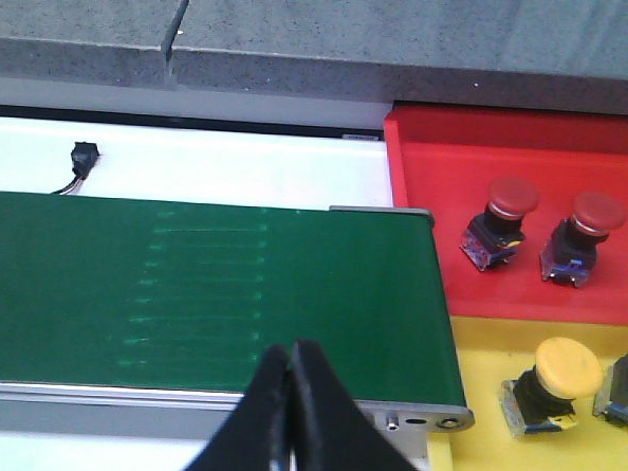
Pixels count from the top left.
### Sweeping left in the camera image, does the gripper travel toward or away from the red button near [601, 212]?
away from

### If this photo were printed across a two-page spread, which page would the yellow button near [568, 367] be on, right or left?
right

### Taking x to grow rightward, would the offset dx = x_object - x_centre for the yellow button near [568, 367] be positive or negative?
positive

